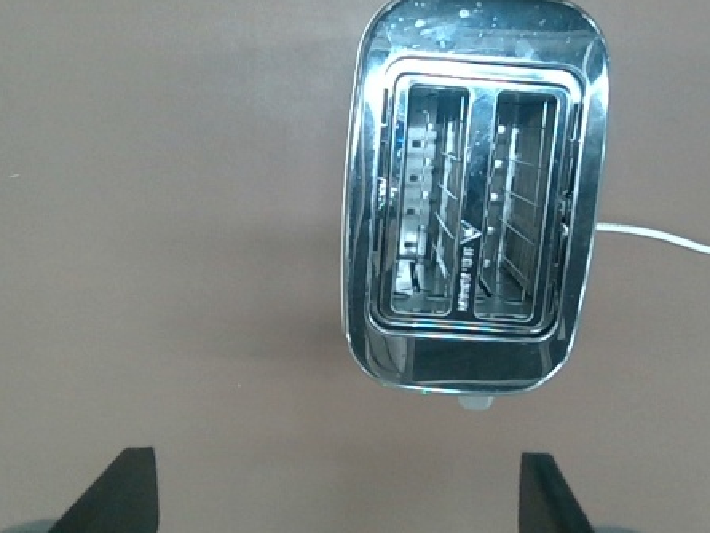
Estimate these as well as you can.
<question>How long would a straight line from point <259, 42> to point <332, 415> be? In inches, please.</question>
<answer>13.8in.</answer>
<question>camera to point <709, 126> distance pls
In inches, please.</question>
<answer>20.7in.</answer>
<question>depth from camera for point <332, 26>
In inches, please.</question>
<answer>20.6in.</answer>
<question>Is point <93, 110> at less than 38in from the camera?</question>
<answer>Yes.</answer>
<question>What's the depth to point <332, 415>? In inches, please.</question>
<answer>23.7in.</answer>
<question>Please tell me whether point <497, 382> or point <595, 388> is farther from the camera.</question>
<answer>Point <595, 388>.</answer>
<question>Find the depth of point <259, 42>. In inches, please.</question>
<answer>20.8in.</answer>
